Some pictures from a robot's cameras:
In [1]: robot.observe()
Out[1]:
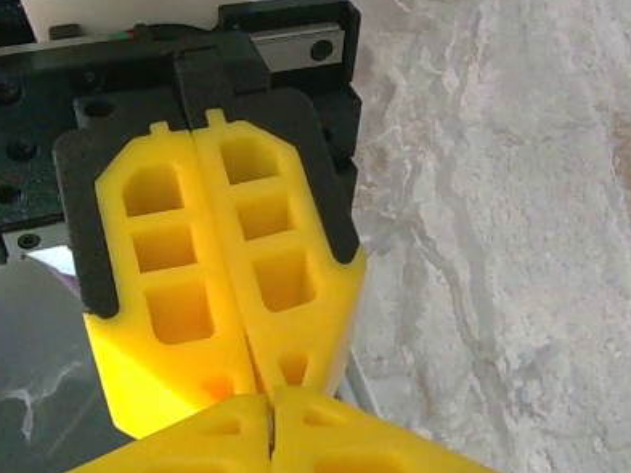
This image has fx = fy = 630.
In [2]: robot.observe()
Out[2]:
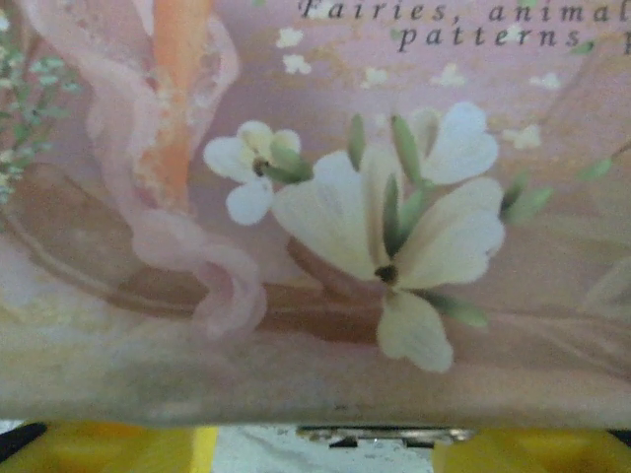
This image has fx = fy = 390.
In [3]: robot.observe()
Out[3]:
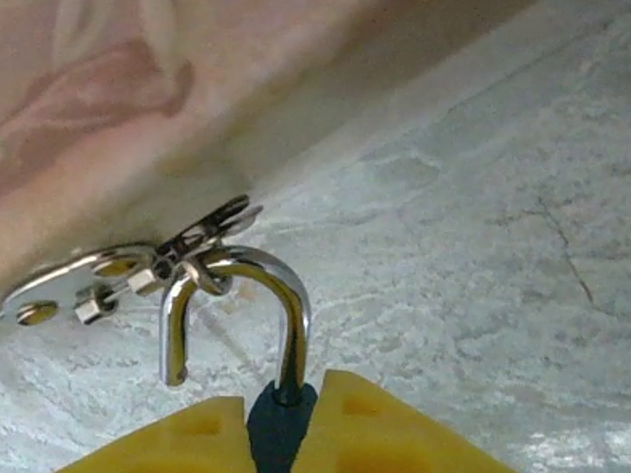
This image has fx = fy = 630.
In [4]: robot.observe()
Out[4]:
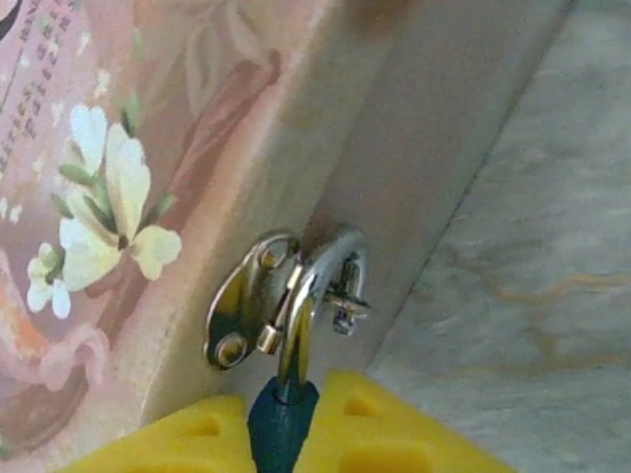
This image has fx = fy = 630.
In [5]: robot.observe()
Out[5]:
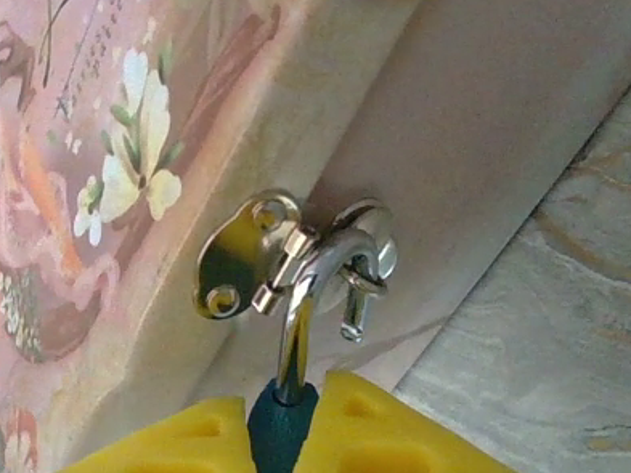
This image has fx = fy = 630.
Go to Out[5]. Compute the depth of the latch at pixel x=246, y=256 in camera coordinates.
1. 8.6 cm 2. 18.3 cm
1
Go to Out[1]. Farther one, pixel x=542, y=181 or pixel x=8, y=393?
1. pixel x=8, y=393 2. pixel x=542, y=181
1
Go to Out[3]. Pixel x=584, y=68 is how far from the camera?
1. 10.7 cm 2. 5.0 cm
1
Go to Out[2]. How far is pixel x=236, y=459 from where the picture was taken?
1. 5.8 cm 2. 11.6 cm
2
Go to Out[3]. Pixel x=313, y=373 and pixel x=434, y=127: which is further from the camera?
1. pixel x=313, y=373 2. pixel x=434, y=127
1
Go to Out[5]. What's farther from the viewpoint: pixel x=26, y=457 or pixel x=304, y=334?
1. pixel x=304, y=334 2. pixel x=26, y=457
2
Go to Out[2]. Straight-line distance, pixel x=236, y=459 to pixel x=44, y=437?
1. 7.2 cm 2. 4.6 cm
1
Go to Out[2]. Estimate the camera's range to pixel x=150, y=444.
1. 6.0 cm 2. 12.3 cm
1
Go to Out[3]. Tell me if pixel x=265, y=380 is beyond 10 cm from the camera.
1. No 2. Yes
2
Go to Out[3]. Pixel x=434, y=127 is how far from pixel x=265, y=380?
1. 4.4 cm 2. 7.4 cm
2
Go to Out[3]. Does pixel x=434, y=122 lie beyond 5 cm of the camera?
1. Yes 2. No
1
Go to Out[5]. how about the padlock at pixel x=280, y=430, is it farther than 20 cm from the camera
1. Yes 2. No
2
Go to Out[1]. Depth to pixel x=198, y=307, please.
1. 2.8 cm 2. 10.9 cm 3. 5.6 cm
2
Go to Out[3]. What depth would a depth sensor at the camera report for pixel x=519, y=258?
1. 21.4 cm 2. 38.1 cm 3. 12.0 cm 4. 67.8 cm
3
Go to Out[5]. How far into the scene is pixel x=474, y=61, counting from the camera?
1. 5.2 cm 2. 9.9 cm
2
